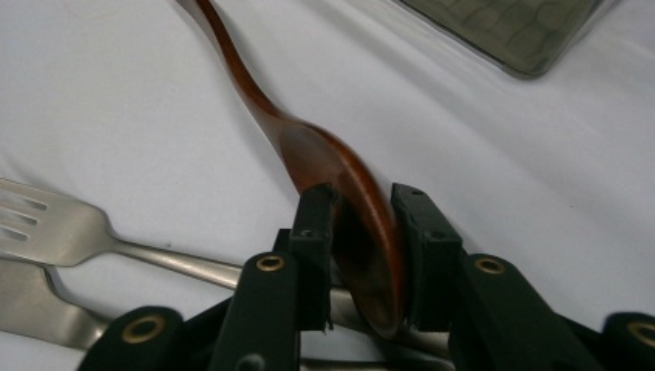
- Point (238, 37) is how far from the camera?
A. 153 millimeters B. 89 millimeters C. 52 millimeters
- A
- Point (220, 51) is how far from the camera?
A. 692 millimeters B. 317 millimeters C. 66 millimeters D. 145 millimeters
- D
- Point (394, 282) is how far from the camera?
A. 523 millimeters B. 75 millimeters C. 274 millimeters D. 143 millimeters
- B
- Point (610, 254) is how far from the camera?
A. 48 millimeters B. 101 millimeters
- B
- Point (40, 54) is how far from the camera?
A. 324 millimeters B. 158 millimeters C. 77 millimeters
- B
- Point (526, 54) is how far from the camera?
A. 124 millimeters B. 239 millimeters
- A
